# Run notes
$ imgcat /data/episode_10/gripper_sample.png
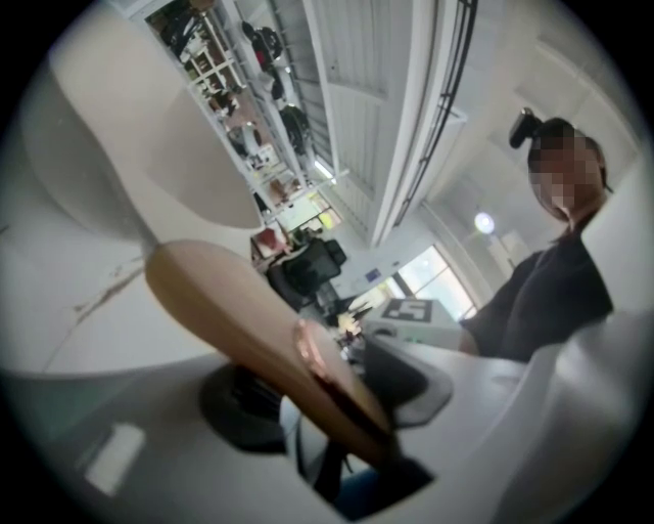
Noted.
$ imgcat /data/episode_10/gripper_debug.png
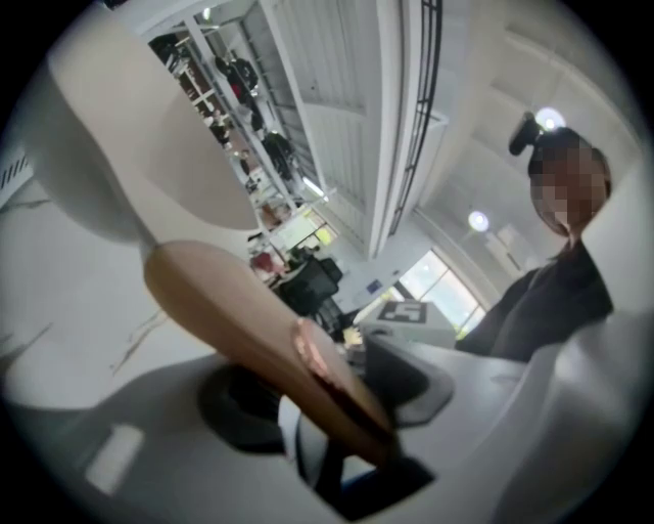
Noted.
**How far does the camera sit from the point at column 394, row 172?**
I'd estimate 6.2 ft.

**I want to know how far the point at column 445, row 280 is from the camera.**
The depth is 14.3 ft.

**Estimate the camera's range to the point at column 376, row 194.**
Its depth is about 7.2 ft.

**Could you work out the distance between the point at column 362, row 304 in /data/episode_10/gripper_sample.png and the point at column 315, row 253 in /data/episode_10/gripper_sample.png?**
Roughly 10.1 ft.

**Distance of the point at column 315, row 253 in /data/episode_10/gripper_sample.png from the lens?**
Its depth is about 5.6 ft.

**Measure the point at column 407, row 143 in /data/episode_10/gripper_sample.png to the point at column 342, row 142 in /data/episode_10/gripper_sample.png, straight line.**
Estimated: 5.9 ft.

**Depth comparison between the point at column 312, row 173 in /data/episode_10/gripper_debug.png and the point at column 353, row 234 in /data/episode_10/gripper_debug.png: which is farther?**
the point at column 353, row 234 in /data/episode_10/gripper_debug.png

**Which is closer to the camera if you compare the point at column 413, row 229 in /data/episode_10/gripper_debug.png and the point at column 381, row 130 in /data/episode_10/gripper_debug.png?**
Closer: the point at column 381, row 130 in /data/episode_10/gripper_debug.png

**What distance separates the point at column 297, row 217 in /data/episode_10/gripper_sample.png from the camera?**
It's about 17.9 ft away.

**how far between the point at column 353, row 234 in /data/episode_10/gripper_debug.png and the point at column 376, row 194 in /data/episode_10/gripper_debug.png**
Looks like 9.2 ft.

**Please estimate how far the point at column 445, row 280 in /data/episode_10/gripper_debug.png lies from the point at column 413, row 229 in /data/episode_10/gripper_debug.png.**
6.7 ft

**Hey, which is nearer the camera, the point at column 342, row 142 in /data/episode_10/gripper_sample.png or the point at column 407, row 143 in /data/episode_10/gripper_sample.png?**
The point at column 407, row 143 in /data/episode_10/gripper_sample.png is closer.

